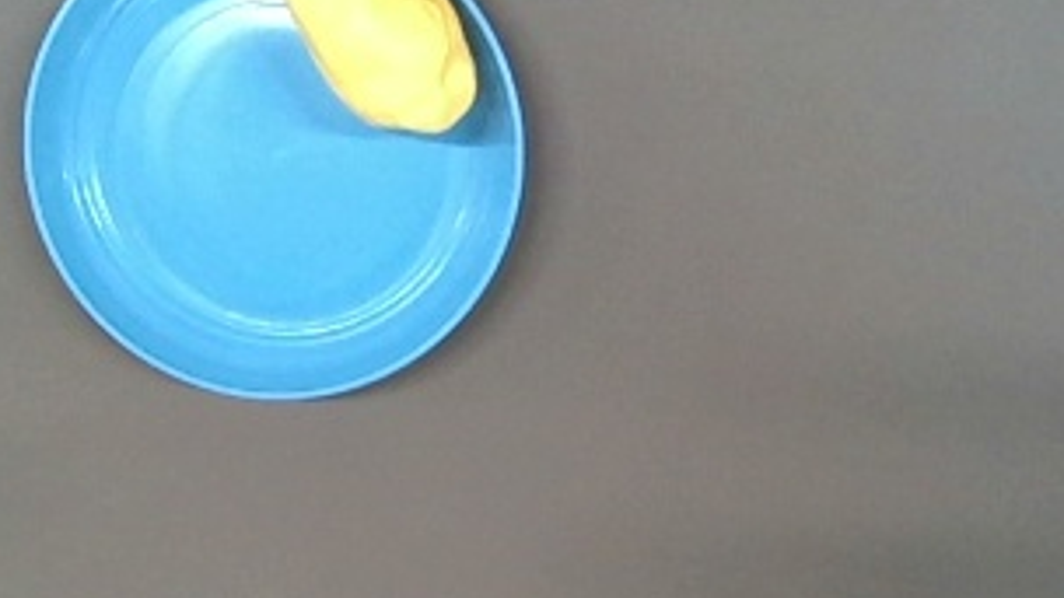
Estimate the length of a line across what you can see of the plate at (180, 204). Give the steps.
True span ≈ 20.3 cm
Edges: (46, 33), (497, 266)
Span in the image = √((497 − 46)² + (266 − 33)²) = 508 px
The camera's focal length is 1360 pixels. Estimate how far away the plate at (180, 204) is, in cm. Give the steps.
Distance from the camera = focal length × true span / span in the image = 1360 × 20.3 / 508 = 54.3 cm
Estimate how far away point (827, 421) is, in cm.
57.0
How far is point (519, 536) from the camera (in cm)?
58.8
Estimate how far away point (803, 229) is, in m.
0.556
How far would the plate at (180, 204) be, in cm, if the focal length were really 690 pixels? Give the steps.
Distance from the camera = focal length × true span / span in the image = 690 × 20.3 / 508 = 27.6 cm
